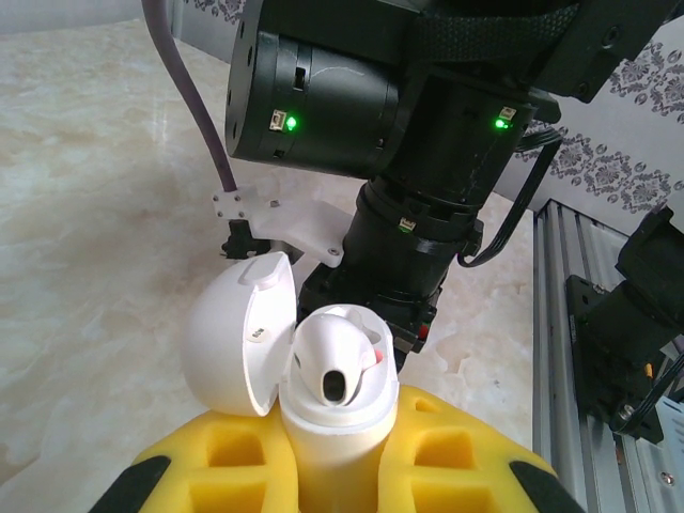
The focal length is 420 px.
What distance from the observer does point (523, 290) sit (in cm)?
45.3

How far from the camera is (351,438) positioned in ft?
0.21

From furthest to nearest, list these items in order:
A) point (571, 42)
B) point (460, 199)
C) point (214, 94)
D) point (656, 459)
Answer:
point (214, 94), point (656, 459), point (460, 199), point (571, 42)

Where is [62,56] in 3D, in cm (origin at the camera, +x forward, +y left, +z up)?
(52.1, 34.2, 25.6)

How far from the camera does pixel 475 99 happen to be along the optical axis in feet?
0.52

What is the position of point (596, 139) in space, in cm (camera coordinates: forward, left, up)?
(60.3, -38.0, 17.5)

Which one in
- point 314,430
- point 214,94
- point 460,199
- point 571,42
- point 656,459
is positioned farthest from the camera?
point 214,94

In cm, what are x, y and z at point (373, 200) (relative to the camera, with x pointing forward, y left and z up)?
(20.1, -1.8, 2.8)

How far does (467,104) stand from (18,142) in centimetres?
40.3

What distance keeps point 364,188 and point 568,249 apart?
1.507ft

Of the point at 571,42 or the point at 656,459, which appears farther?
the point at 656,459

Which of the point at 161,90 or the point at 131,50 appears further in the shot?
the point at 131,50

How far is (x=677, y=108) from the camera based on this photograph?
1.807 ft

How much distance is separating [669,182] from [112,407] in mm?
732

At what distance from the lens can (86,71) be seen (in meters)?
0.51

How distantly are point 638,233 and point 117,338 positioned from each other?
1.361ft

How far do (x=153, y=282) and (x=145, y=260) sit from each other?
0.080ft

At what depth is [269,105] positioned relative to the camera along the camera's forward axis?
5.40 inches

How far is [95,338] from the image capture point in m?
0.26

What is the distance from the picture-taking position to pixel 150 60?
0.59 meters

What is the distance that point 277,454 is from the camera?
0.06 m

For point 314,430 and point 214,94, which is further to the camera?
point 214,94

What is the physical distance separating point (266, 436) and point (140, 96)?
54.4cm
